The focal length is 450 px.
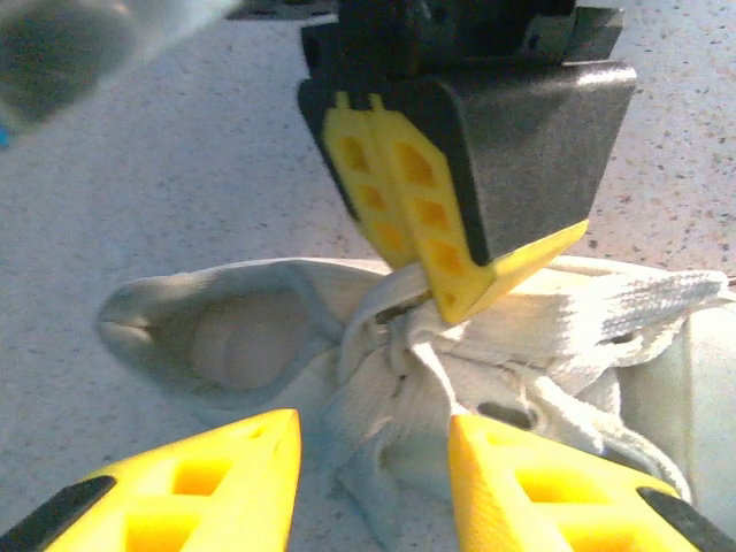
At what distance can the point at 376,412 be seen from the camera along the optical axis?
0.129 metres

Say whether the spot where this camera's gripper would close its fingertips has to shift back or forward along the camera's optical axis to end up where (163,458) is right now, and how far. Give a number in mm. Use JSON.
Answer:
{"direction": "back", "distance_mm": 23}

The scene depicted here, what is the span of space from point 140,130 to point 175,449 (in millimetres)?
313

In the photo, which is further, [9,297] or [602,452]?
[9,297]

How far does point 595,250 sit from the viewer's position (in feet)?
0.619

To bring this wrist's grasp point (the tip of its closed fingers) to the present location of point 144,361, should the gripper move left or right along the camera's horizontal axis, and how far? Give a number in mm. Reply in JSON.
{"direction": "left", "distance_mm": 78}

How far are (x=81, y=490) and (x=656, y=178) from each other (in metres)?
0.220

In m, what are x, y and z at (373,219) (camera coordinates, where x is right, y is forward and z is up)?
(0.001, 0.118, 0.015)

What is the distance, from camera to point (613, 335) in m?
0.127

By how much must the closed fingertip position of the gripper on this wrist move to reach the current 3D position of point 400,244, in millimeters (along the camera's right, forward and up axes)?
(7, 24, 42)

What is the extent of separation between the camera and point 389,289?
0.382 ft

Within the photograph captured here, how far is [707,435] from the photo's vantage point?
0.118m

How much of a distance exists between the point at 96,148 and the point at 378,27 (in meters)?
0.339

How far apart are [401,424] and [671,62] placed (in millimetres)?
204

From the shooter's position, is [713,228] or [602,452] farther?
[713,228]

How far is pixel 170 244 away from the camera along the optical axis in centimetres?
27.9

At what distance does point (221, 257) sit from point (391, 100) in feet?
0.667

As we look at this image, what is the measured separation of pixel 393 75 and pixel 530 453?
0.067m

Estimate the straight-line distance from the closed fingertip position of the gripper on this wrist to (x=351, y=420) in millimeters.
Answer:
39

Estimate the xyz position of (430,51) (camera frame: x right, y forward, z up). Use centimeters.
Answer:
(1.0, 7.0, 3.5)

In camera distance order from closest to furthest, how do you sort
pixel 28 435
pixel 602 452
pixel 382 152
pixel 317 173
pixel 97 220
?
pixel 382 152
pixel 602 452
pixel 317 173
pixel 28 435
pixel 97 220

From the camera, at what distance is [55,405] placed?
0.274 meters

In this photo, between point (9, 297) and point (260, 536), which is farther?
point (9, 297)

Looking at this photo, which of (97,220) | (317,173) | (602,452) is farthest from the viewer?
(97,220)

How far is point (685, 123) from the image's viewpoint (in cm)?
19.2

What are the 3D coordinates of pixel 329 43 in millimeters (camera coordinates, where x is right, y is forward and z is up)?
(-8, 91, 47)

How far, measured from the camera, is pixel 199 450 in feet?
0.238
